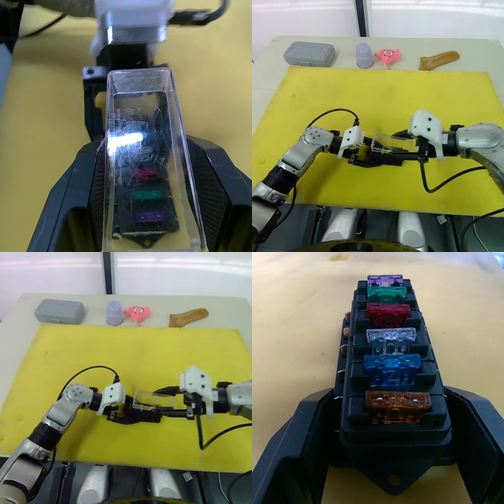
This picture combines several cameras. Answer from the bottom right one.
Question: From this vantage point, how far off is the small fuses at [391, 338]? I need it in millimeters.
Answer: About 88 millimeters.

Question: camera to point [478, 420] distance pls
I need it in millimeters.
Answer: About 68 millimeters.

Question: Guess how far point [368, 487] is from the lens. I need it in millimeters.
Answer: About 78 millimeters.

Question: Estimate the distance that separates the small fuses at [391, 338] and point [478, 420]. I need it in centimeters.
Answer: About 4.6 centimeters.

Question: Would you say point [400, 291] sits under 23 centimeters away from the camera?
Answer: Yes.

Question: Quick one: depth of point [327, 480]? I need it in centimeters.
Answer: About 8.0 centimeters.

